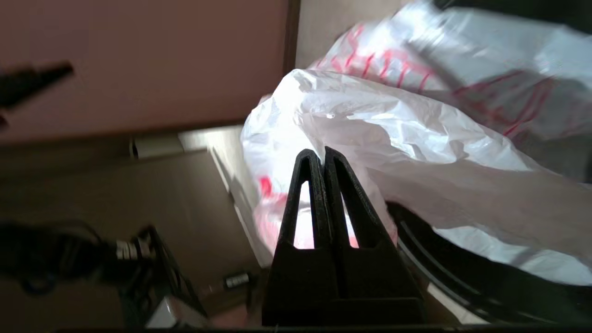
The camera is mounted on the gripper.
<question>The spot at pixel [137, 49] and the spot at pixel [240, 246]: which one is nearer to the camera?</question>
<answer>Looking at the spot at pixel [137, 49] and the spot at pixel [240, 246], what sits nearer the lens is the spot at pixel [137, 49].</answer>
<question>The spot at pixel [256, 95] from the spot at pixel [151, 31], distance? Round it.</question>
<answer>The direct distance between the spot at pixel [256, 95] and the spot at pixel [151, 31] works out to 28 cm.</answer>
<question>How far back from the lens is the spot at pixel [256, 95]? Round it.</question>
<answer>The spot at pixel [256, 95] lies at roughly 80 cm from the camera.</answer>
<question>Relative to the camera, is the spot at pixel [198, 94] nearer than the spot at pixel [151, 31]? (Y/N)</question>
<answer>N</answer>
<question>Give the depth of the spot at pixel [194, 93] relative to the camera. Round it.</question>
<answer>Seen from the camera, the spot at pixel [194, 93] lies at a depth of 73 cm.</answer>
